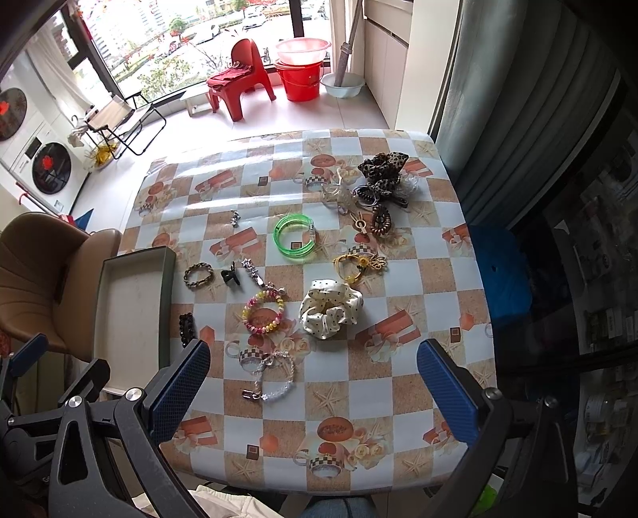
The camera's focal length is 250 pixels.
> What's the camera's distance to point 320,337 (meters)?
0.357 meters.
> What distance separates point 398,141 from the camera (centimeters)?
50.6 centimeters.
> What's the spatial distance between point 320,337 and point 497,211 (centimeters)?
62.4 centimeters.
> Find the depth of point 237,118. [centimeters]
146.0 centimeters.
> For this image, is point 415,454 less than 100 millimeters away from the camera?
Nope.
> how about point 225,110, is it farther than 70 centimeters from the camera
Yep.
